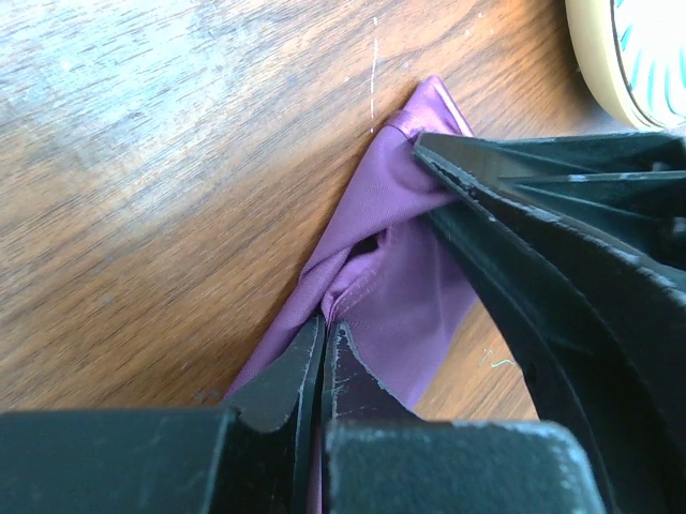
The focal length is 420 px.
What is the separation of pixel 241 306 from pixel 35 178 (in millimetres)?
65

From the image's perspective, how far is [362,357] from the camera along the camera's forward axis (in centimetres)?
16.1

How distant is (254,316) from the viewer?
140 mm

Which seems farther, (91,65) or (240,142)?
(240,142)

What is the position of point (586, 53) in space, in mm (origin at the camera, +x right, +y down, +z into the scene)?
(119, -104, 207)

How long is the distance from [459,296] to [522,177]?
0.068 meters

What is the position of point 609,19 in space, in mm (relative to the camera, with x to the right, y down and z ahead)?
(118, -110, 188)

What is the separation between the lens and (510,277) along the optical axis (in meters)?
0.122

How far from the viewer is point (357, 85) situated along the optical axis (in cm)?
14.7

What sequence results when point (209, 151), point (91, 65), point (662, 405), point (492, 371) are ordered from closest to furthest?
1. point (662, 405)
2. point (91, 65)
3. point (209, 151)
4. point (492, 371)

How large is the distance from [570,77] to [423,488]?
0.268 m

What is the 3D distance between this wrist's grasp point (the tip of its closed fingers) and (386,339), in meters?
0.028

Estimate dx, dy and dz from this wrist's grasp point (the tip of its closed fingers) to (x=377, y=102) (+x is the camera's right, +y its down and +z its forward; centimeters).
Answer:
(1.9, -8.3, 0.6)

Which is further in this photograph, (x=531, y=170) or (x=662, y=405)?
(x=531, y=170)

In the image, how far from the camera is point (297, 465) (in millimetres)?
63

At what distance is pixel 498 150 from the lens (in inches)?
5.46

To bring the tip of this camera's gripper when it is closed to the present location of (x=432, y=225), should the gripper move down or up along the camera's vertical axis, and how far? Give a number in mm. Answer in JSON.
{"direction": "up", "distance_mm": 37}

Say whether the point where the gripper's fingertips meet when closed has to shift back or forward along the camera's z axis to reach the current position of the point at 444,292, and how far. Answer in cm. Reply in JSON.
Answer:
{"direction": "forward", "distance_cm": 3.0}

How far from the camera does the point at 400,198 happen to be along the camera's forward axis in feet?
0.484

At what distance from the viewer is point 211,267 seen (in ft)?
0.417

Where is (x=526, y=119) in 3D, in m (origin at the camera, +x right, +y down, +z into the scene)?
(0.093, -0.074, 0.217)

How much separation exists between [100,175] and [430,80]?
0.122m

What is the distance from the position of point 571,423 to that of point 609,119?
9.83 inches

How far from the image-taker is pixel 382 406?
0.077 metres

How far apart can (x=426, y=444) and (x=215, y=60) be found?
0.118 metres

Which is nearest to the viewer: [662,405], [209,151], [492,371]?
[662,405]

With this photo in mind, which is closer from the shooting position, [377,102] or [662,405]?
[662,405]
